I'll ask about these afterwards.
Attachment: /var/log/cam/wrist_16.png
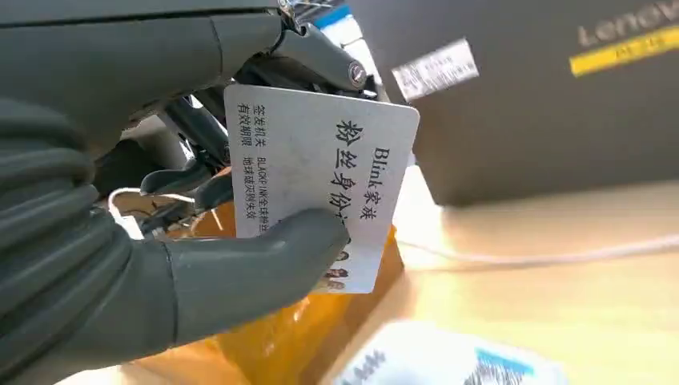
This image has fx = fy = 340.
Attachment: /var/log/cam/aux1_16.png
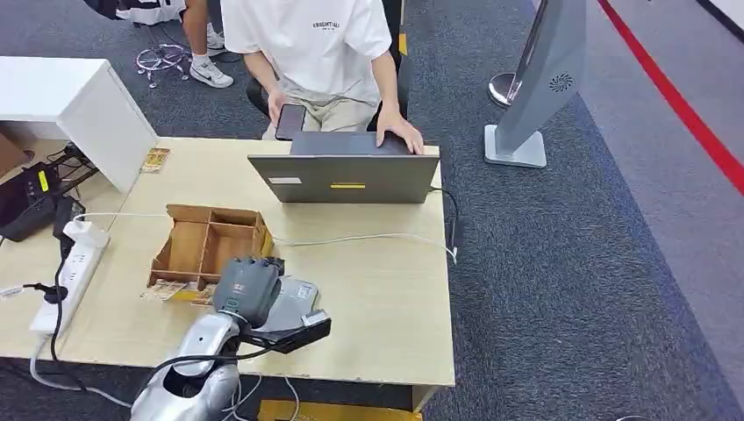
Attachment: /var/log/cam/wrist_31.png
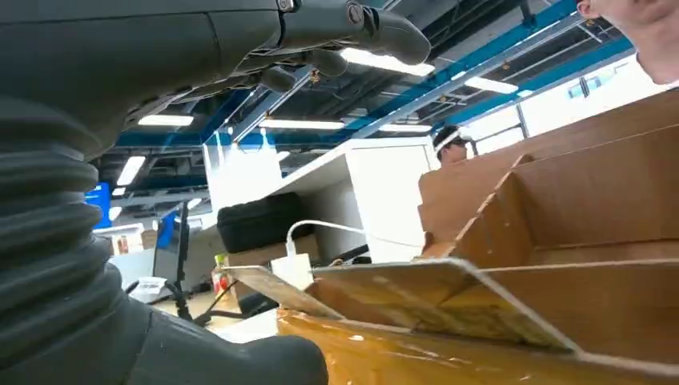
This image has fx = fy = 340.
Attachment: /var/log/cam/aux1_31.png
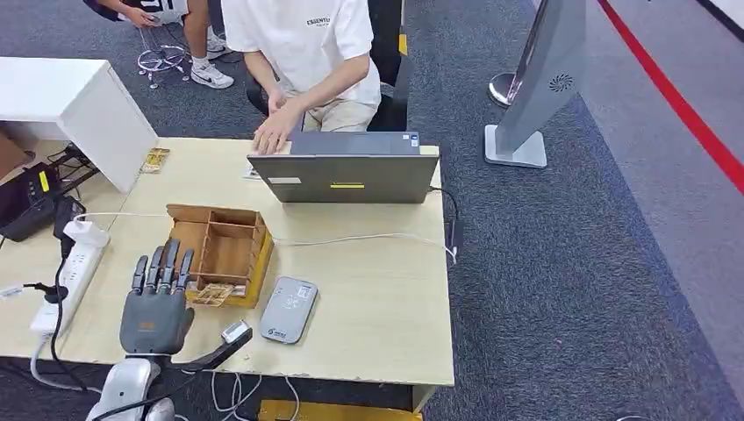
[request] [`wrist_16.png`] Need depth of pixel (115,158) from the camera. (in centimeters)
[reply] ~73.9cm.
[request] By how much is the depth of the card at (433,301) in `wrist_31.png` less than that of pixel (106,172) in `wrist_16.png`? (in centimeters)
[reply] 64.8cm.
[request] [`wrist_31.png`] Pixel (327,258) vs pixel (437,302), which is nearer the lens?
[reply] Pixel (437,302).
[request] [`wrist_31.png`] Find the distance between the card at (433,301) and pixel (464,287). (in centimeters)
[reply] ~1.6cm.
